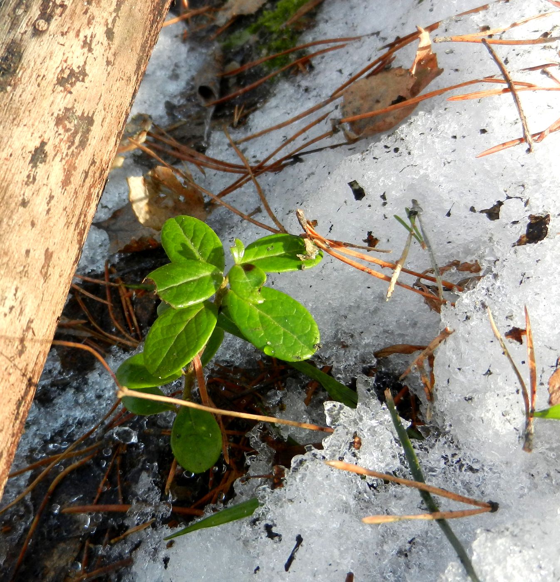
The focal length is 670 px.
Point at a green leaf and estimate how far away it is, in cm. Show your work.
Position in the image: (221, 516)
Opposite edges: (164, 539), (257, 503)
Size in the image = sqrt((257 - 164)^2 + (539 - 503)^2) = 100 px
True size: about 2.4 cm
Distance = focal length * true size / size in the image = 670 * 2.4 / 100 = 16.1 cm
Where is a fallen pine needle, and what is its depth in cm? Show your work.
Position in the image: (218, 410)
Opposite edges: (118, 391), (333, 431)
Size in the image = sqrt((333 - 118)^2 + (431 - 391)^2) = 219 px
True size: about 5.1 cm
Distance = focal length * true size / size in the image = 670 * 5.1 / 219 = 15.6 cm
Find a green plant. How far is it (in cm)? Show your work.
Position in the image: (211, 321)
Opposite edges: (171, 445), (270, 235)
Size in the image = sqrt((270 - 171)^2 + (445 - 235)^2) = 232 px
True size: about 5.3 cm
Distance = focal length * true size / size in the image = 670 * 5.3 / 232 = 15.3 cm
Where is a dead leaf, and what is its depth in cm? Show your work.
Position in the image: (388, 93)
Opposite edges: (344, 131), (433, 53)
Size in the image = sqrt((433 - 344)^2 + (131 - 53)^2) = 118 px
True size: about 3.6 cm
Distance = focal length * true size / size in the image = 670 * 3.6 / 118 = 20.4 cm
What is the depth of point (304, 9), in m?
0.25
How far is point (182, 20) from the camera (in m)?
0.27
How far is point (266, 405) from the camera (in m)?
0.18
